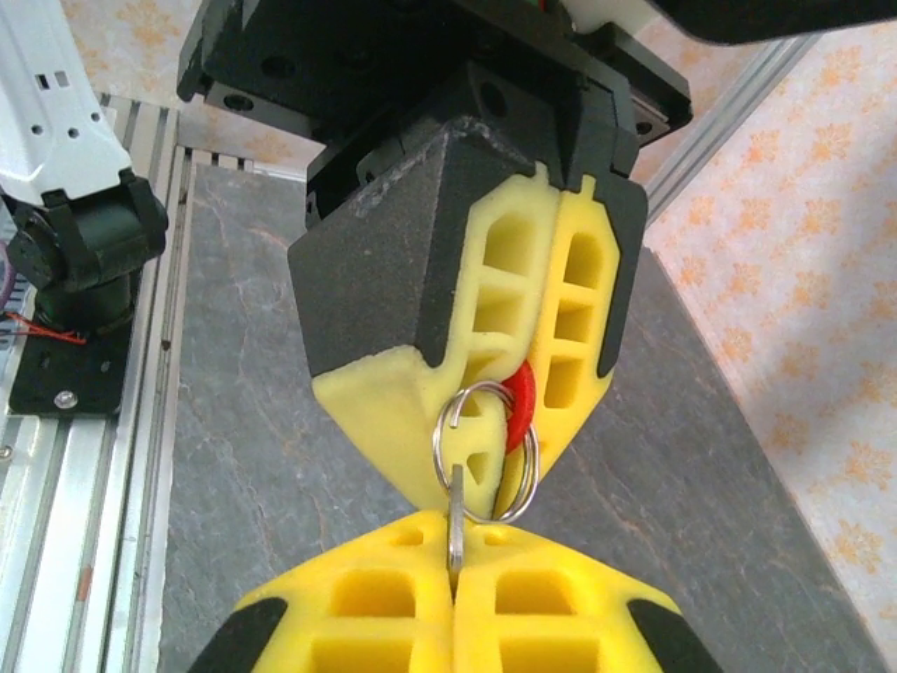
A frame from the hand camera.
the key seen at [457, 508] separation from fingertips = 1cm
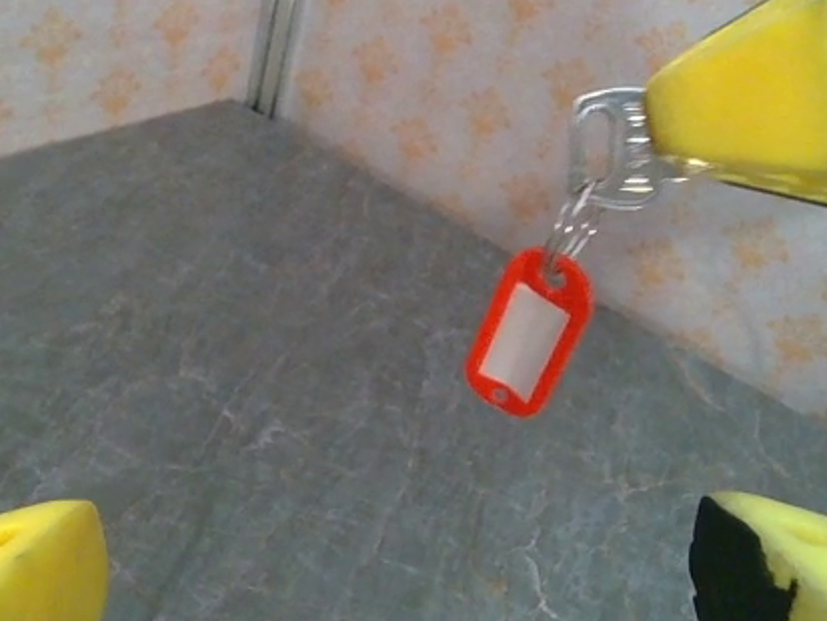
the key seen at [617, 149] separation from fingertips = 10cm
